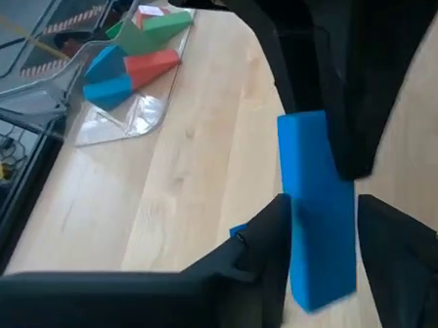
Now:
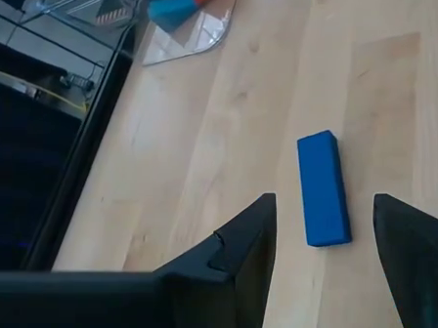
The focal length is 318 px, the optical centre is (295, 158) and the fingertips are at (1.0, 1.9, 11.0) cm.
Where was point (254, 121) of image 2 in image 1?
[191, 208]
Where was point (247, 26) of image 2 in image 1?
[183, 113]
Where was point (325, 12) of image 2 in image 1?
[252, 106]
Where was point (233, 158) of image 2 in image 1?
[170, 245]
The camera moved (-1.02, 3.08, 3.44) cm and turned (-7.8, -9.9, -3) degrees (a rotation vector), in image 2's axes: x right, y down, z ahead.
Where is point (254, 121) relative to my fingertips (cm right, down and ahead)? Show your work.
Same point in image 1: (191, 208)
Lens distortion: small
With the camera's turn undone = (191, 208) rotated by (7.8, 9.9, 3) degrees = (249, 159)
Parallax in y = 159 - 121 = 38 px
Pixels from centre = 159 - 158 = 1 px
Depth = (focal length · move down - pixels from centre · move ahead) / parallax = (318 · 3.08 - 1 · 3.44) / 38 = (979.44 - 3.44) / 38 = 976 / 38 = 25.7 cm
Right of the camera = (x - centre x) · depth / focal length = (254 - 295) · 25.7 / 318 = -3.3 cm
Down from the camera = (y - centre y) · depth / focal length = (121 - 158) · 25.7 / 318 = -3.0 cm
From the fingertips = (right, down, depth) - fingertips = (-3.3, -3.0, 25.7) - (1.0, 1.9, 11.0) = (-4.3, -4.9, 14.7) cm
Between the fingers? no
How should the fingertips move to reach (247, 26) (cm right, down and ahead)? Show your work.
Same point in image 1: (183, 113)
Lens distortion: small
With the camera's turn undone = (183, 113) rotated by (7.8, 9.9, 3) degrees = (243, 66)
Parallax in y = 66 - 26 = 40 px
Pixels from centre = 66 - 158 = -92 px
Depth = (focal length · move down - pixels from centre · move ahead) / parallax = (318 · 3.08 - (-92) · 3.44) / 40 = (979.44 - (-316.48)) / 40 = 1295.92 / 40 = 32.4 cm
Right of the camera = (x - centre x) · depth / focal length = (247 - 295) · 32.4 / 318 = -4.9 cm
Down from the camera = (y - centre y) · depth / focal length = (26 - 158) · 32.4 / 318 = -13.4 cm
From the fingertips = (right, down, depth) - fingertips = (-4.9, -13.4, 32.4) - (1.0, 1.9, 11.0) = (-5.9, -15.3, 21.4) cm
Between the fingers? no
